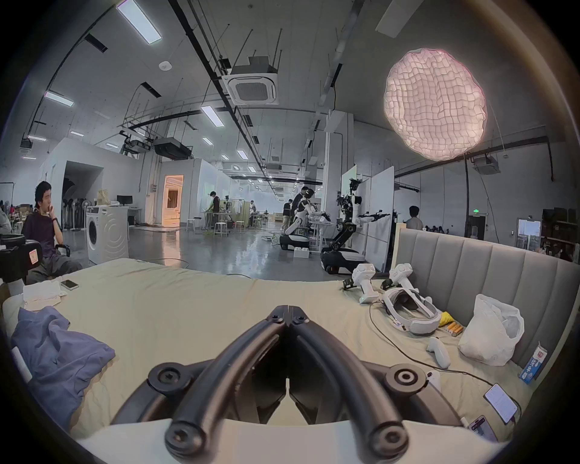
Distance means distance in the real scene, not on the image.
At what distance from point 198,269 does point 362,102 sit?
20.932 feet

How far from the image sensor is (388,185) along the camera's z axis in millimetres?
2433

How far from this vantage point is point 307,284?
93.2cm

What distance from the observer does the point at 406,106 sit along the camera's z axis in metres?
0.843

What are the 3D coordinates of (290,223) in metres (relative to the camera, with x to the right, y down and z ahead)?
(0.008, -0.228, 4.245)

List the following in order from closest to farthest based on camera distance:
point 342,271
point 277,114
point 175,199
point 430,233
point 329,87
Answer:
point 430,233
point 342,271
point 329,87
point 277,114
point 175,199

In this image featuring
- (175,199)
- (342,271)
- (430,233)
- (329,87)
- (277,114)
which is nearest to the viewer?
(430,233)

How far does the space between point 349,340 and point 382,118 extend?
7.139 meters

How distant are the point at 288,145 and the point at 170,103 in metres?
5.360

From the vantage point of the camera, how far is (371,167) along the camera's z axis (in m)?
6.471

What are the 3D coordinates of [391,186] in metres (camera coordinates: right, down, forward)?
(1.590, -0.721, 2.346)

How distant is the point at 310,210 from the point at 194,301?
3.565m

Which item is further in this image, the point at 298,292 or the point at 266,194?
the point at 266,194

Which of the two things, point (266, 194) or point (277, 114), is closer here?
point (277, 114)

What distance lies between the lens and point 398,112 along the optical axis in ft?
3.046

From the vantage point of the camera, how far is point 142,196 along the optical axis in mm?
5249

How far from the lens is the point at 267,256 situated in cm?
351.6

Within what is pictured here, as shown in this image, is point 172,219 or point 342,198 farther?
point 172,219

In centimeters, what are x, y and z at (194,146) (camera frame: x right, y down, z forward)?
(-421.3, -381.8, 623.0)

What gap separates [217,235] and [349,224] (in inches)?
166.87

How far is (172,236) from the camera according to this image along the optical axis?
432.2 cm

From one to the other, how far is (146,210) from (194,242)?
382.3cm

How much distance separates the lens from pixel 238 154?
7034 mm
